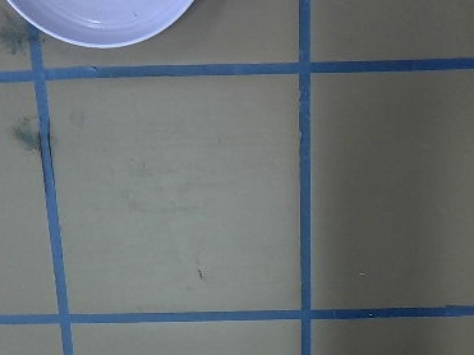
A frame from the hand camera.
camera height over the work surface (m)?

0.546 m.

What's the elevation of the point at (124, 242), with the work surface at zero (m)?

0.000 m.

